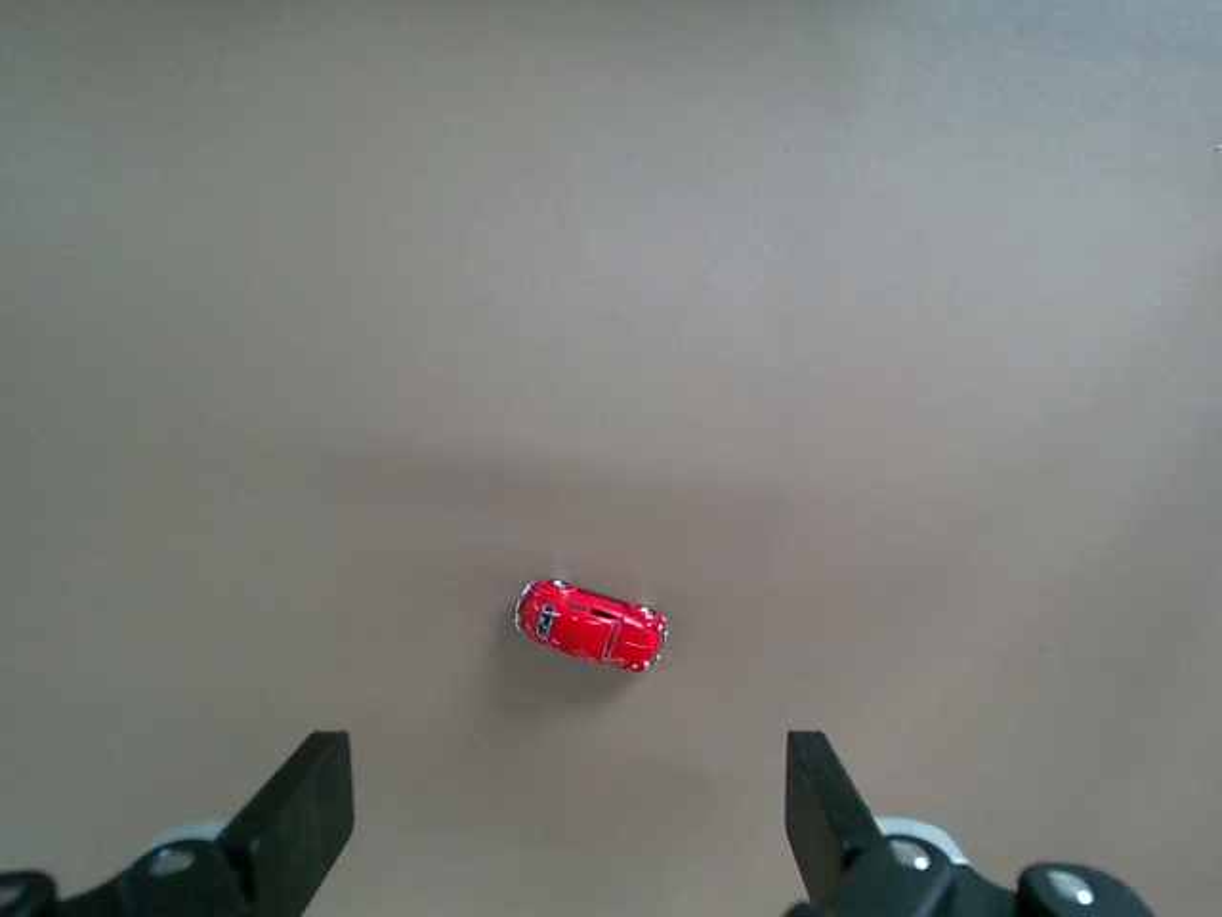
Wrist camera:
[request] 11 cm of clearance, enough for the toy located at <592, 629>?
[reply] Yes.
